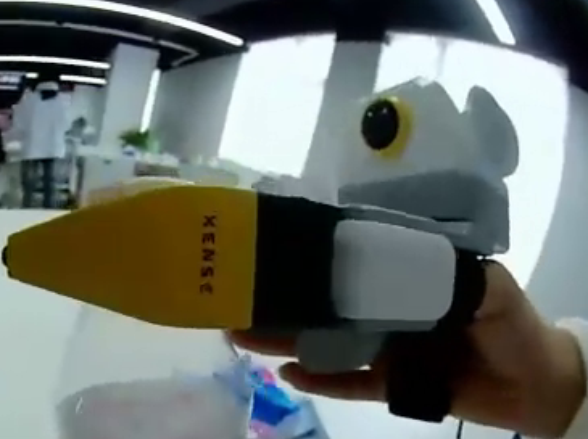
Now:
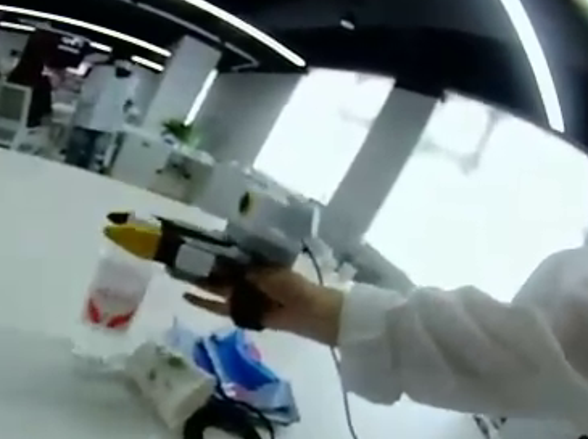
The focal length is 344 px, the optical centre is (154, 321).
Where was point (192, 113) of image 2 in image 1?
[145, 119]
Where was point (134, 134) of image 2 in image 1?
[93, 155]
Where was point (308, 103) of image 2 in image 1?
[256, 79]
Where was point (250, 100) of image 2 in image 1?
[198, 91]
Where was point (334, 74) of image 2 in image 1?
[273, 44]
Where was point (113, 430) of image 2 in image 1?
out of view
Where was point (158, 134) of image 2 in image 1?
[117, 148]
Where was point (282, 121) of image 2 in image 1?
[235, 104]
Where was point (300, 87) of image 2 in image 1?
[243, 65]
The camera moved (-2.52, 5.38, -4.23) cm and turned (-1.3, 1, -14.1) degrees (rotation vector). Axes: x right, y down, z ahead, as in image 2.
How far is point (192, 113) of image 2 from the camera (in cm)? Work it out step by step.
Same point in image 1: (145, 119)
Lens distortion: too large to triangulate
Estimated depth ≈ 499.1 cm
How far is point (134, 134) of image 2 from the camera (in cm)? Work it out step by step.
Same point in image 1: (93, 155)
Lens distortion: too large to triangulate
Estimated depth ≈ 281.1 cm
